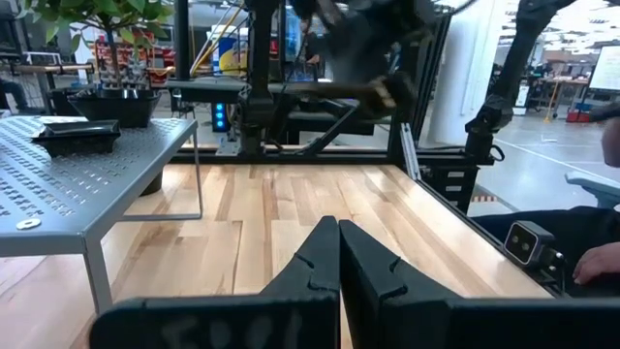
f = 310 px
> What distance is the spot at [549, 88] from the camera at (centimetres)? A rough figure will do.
353 cm.
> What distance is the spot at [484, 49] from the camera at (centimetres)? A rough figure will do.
319 cm.
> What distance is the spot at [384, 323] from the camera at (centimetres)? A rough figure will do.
6 cm.
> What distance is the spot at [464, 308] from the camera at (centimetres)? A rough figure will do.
4 cm.
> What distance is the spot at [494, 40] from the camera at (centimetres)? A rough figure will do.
316 cm.
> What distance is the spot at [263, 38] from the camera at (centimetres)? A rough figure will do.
62 cm.
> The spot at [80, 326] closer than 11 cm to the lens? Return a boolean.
False
